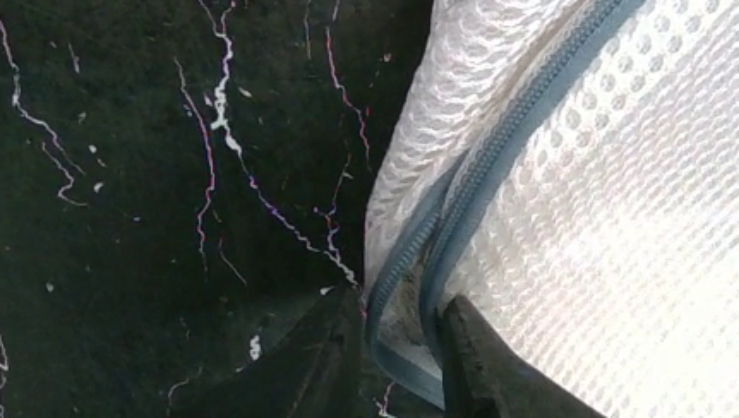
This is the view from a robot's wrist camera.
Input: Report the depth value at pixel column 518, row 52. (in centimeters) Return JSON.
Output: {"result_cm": 12.1}
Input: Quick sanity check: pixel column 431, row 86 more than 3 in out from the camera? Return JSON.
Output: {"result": true}
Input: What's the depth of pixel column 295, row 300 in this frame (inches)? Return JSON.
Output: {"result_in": 7.5}
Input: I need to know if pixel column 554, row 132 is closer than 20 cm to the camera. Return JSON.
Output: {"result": true}
